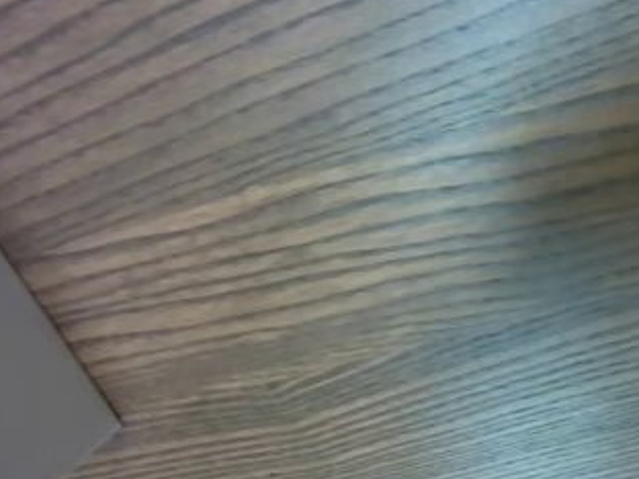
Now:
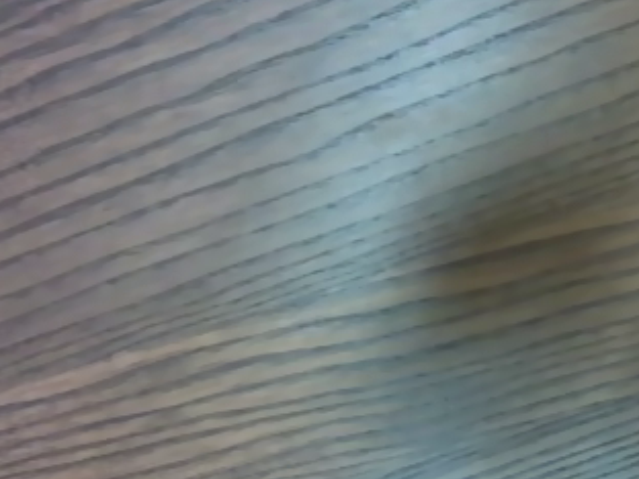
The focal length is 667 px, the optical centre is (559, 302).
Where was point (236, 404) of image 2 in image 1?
[363, 244]
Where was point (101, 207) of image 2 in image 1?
[229, 29]
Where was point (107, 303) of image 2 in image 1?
[238, 134]
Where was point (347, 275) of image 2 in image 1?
[476, 108]
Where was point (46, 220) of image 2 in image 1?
[177, 43]
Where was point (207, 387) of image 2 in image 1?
[335, 226]
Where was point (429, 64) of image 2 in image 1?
out of view
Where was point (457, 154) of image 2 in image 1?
out of view
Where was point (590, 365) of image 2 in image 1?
out of view
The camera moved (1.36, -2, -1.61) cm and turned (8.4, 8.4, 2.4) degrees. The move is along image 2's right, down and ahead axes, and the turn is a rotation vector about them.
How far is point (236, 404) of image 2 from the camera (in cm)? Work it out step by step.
Same point in image 1: (363, 244)
Lens distortion: small
Without the rotation = (363, 244) rotated by (-8.4, -8.4, -2.4) degrees = (251, 352)
Disparity in y = 352 - 404 = -52 px
Pixels from centre = 352 - 302 = 50 px
Depth = (focal length × move down - pixels from centre × move ahead) / disparity = (667 × (-2) - 50 × (-1.61)) / (-52) = (-1334 - (-80.5)) / (-52) = -1253.5 / (-52) = 24.1 cm
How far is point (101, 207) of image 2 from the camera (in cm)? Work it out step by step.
Same point in image 1: (229, 29)
Lens distortion: small
Without the rotation = (229, 29) rotated by (-8.4, -8.4, -2.4) degrees = (107, 135)
Disparity in y = 135 - 207 = -72 px
Pixels from centre = 135 - 302 = -167 px
Depth = (focal length × move down - pixels from centre × move ahead) / disparity = (667 × (-2) - (-167) × (-1.61)) / (-72) = (-1334 - 268.87) / (-72) = -1602.87 / (-72) = 22.3 cm
